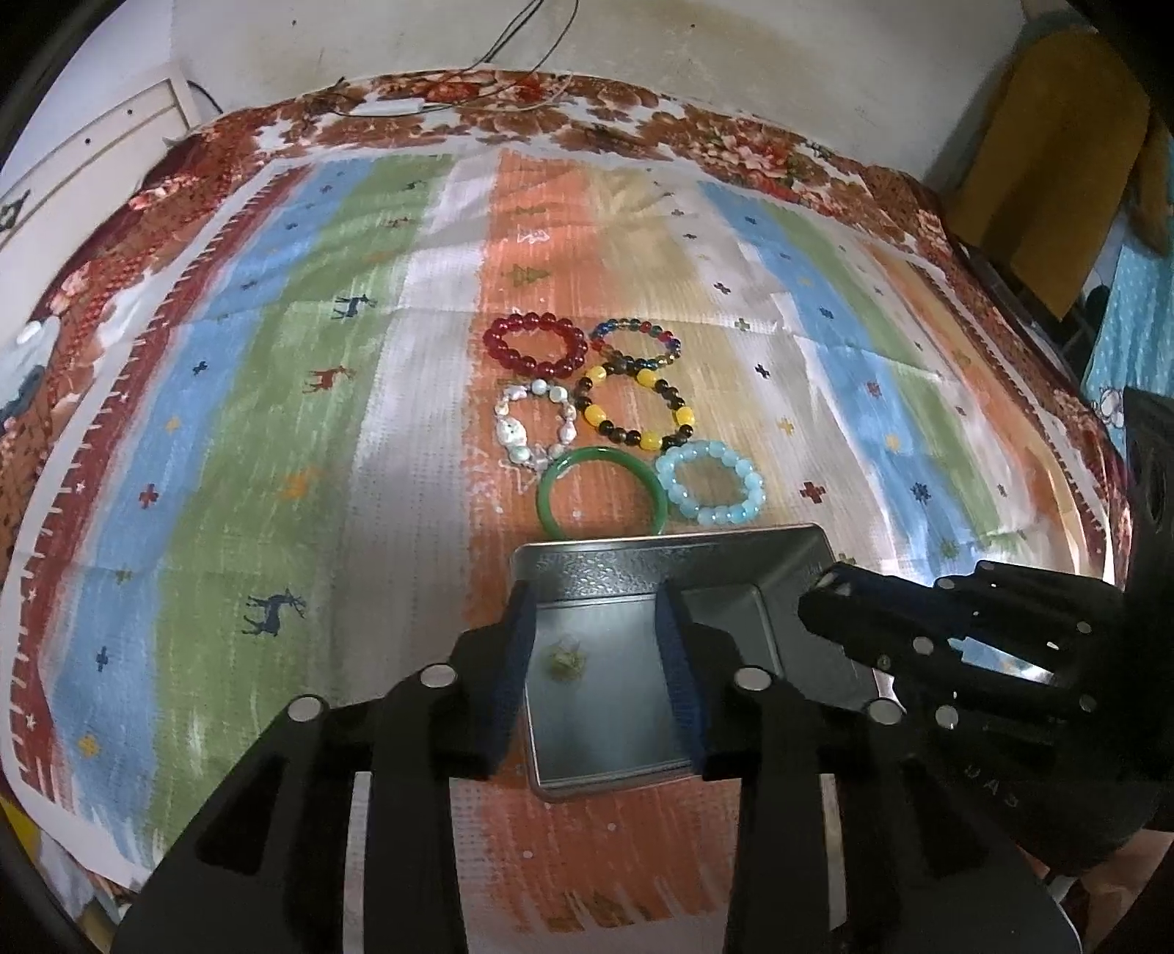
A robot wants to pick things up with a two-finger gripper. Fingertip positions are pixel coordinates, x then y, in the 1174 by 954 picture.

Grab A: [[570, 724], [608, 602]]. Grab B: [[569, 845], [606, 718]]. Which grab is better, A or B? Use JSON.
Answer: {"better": "B", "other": "misses"}

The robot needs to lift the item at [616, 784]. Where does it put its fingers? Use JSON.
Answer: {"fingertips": [[577, 823], [597, 740]]}

